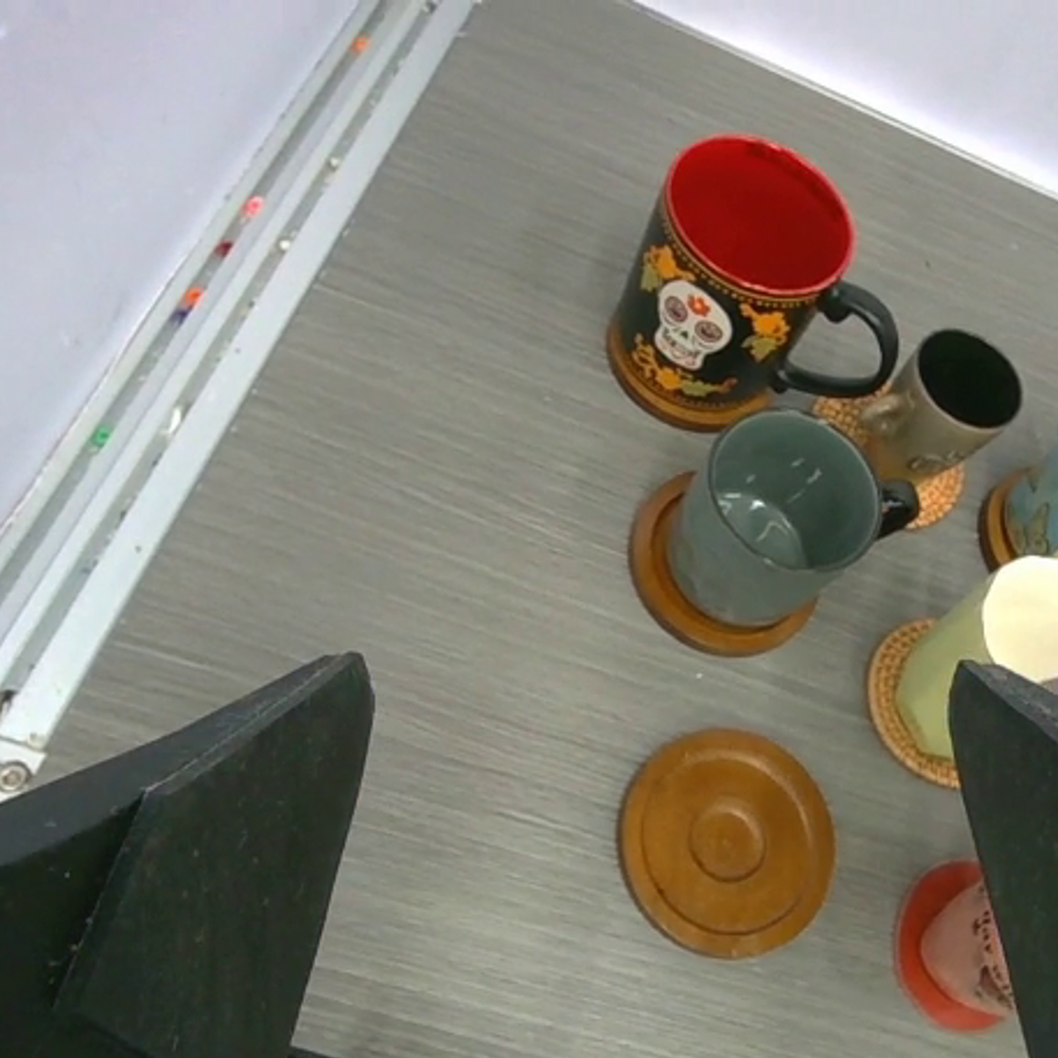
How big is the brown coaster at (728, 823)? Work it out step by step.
Real size ≈ 10.7 cm
Edges: (726, 730), (726, 957)
Size in pixels = 957 - 730 = 227 px
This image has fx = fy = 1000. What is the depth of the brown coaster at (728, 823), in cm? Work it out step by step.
Distance from the camera = focal length · real size / size in pixels = 1000 · 10.7 / 227 = 47.1 cm
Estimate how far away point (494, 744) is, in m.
0.483
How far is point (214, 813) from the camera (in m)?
0.099
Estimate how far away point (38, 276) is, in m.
0.456
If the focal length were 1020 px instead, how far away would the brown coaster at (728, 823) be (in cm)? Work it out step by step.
Distance from the camera = focal length · real size / size in pixels = 1020 · 10.7 / 227 = 48.1 cm
